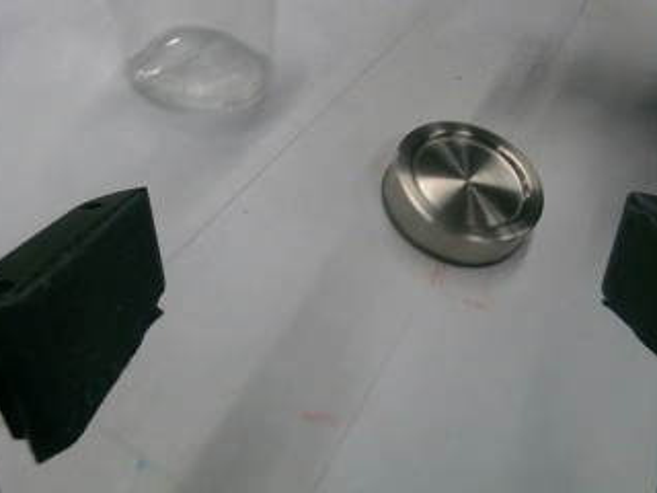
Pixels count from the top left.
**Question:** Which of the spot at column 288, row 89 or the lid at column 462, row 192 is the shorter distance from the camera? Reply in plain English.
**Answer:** It's the lid at column 462, row 192.

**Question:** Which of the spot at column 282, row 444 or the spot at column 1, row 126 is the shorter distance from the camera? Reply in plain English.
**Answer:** It's the spot at column 282, row 444.

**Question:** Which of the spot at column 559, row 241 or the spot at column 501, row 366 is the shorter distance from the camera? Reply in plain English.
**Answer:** It's the spot at column 501, row 366.

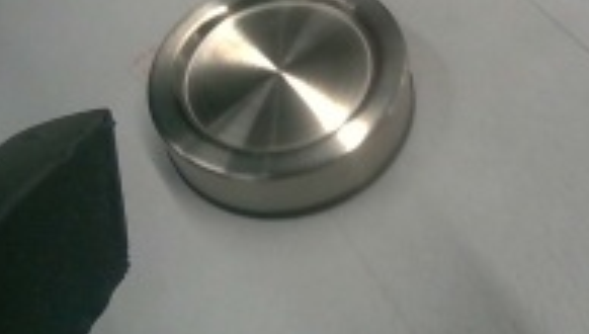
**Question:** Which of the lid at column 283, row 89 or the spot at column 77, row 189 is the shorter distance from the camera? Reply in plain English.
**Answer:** It's the spot at column 77, row 189.

